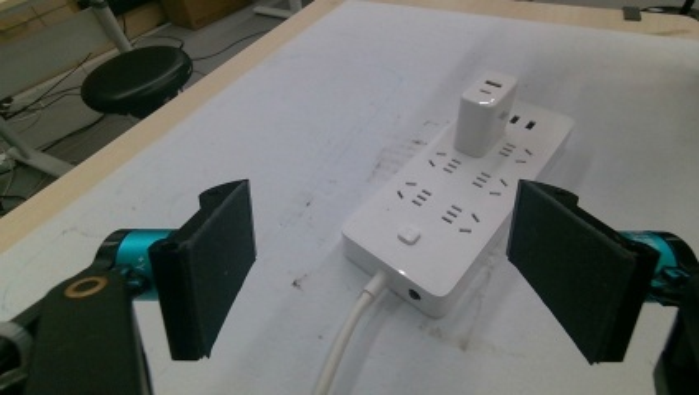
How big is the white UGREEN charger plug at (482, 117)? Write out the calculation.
Actual size ~ 6.3 cm
Opposite edges: (473, 154), (493, 73)
Size in the image = sqrt((493 - 473)**2 + (154 - 73)**2) = 83 px
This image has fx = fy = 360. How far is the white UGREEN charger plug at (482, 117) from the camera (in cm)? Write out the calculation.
Distance = focal length * actual size / size in the image = 360 * 6.3 / 83 = 27.3 cm
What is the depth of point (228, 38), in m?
2.170
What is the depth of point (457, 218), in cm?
24.9
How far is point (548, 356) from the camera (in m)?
0.211
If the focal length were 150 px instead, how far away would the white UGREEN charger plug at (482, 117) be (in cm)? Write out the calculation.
Distance = focal length * actual size / size in the image = 150 * 6.3 / 83 = 11.4 cm
